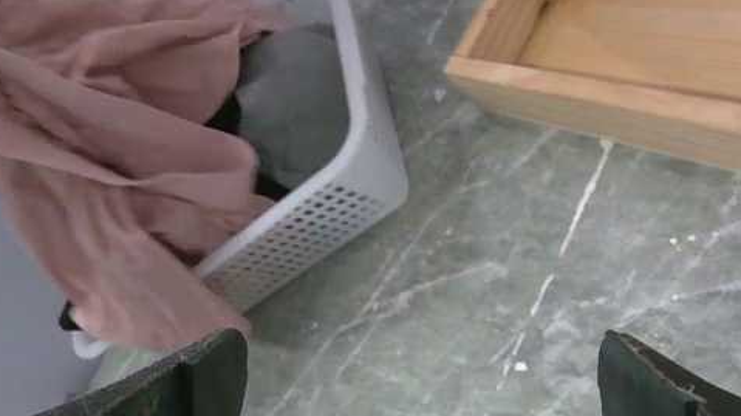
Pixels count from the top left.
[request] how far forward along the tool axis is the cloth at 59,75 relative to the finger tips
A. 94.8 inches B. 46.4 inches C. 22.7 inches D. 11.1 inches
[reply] D
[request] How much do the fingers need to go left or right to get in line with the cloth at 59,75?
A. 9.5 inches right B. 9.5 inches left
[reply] B
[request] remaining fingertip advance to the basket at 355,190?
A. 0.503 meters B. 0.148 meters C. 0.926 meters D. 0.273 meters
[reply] D
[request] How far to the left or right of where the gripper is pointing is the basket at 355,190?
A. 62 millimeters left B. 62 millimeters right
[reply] A
